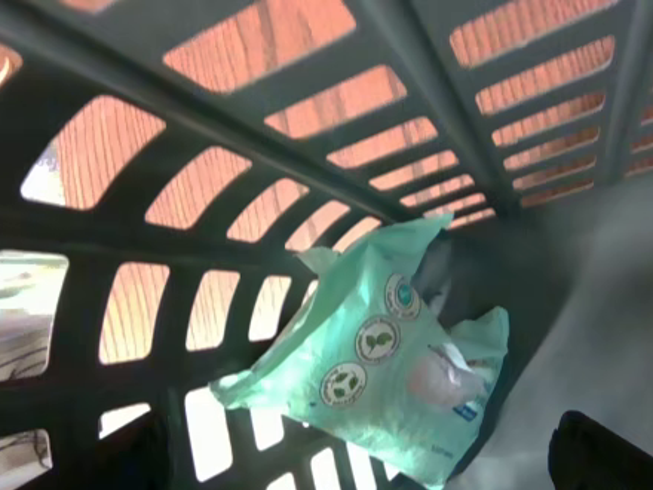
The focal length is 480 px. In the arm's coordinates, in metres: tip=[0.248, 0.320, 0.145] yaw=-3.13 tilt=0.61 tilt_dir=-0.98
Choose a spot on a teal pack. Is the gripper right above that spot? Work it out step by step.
Teal pack: pixel (364, 371)
Spot straight below the gripper: (414, 391)
Error right in the picture: about -0.010 m
Error up in the picture: about 0.007 m
Picture right, in the arm's axes = (cos(yaw), sin(yaw)) = (cos(-3.13), sin(-3.13)) = (-1.000, -0.012)
Picture up, in the arm's axes = (-sin(yaw), cos(yaw)) = (0.012, -1.000)
Move = error right * picture right + error up * picture up = -0.010 * (-1.000, -0.012) + 0.007 * (0.012, -1.000) = (0.010, -0.007) m
New position = tip + move = (0.248, 0.320) + (0.010, -0.007) = (0.258, 0.313) m
Distance to move = sqrt(0.010^2 + (-0.007)^2) = 0.012 m
Lined up (within 0.02 m)? 0.012 < 0.02, so yes
